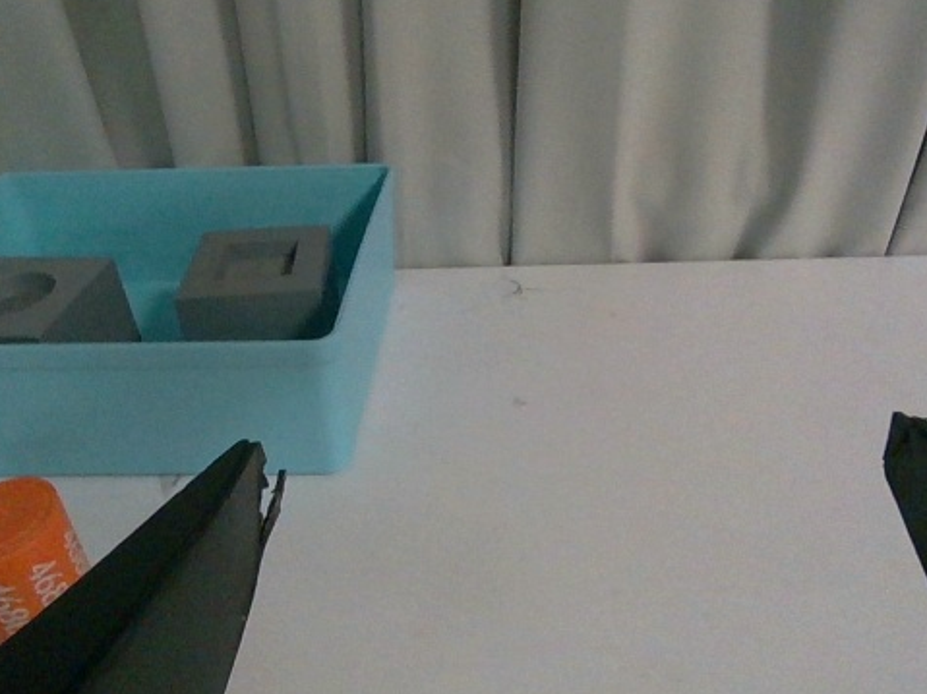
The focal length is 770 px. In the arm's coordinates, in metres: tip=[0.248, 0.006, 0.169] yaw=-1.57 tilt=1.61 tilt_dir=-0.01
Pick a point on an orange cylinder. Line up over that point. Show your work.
Orange cylinder: pixel (10, 546)
Spot straight below the gripper: below the picture
Error right in the picture ≈ -0.218 m
Error up in the picture ≈ 0.160 m
Picture right, in the arm's axes = (cos(yaw), sin(yaw)) = (cos(-1.57), sin(-1.57)) = (0.001, -1.000)
Picture up, in the arm's axes = (-sin(yaw), cos(yaw)) = (1.000, 0.001)
Move = error right × picture right + error up × picture up = -0.218 × (0.001, -1.000) + 0.160 × (1.000, 0.001) = (0.160, 0.218) m
Goal = tip + move = (0.248, 0.006) + (0.160, 0.218) = (0.408, 0.224) m
Length of the move = √(0.160² + 0.218²) = 0.270 m
Lined up before moving (within 0.02 m)? 0.270 ≥ 0.02, so no
